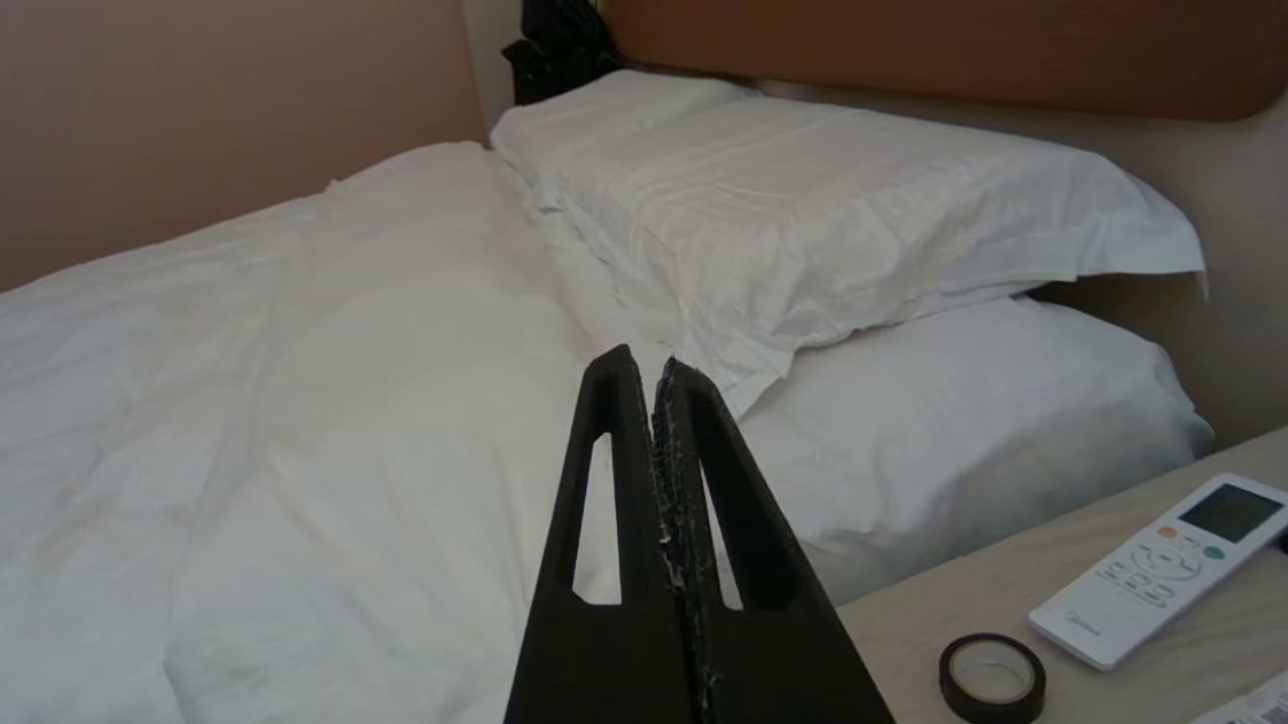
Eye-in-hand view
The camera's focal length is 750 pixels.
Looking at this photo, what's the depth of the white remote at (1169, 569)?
44.7 cm.
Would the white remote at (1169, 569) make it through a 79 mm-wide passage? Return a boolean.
True
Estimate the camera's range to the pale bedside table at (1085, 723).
40.2 cm.
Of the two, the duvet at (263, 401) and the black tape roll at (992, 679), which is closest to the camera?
The black tape roll.
